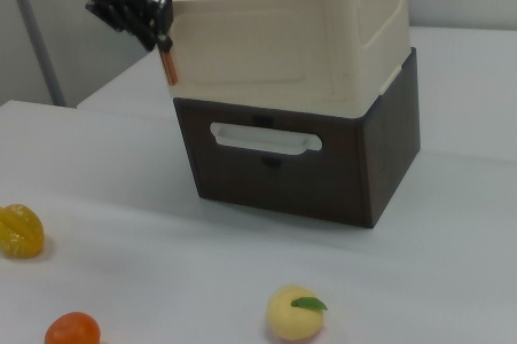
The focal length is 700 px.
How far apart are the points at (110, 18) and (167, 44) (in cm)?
8.6
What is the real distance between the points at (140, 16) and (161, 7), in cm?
4.5
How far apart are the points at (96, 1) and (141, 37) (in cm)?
11.0
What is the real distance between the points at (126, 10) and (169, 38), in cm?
8.4
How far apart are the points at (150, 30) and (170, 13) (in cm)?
4.0
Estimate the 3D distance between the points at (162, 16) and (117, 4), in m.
0.066
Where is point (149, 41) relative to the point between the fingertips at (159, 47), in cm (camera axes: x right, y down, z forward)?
-1.4, -0.8, -0.3
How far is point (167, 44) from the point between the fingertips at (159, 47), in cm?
3.1
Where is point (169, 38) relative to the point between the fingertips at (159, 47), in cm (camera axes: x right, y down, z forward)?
1.8, -0.9, -2.5
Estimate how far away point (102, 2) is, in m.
0.900
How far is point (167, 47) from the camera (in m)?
1.004
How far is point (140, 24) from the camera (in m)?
0.955
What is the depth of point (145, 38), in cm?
101.0
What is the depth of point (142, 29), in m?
1.003
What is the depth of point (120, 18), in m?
0.958
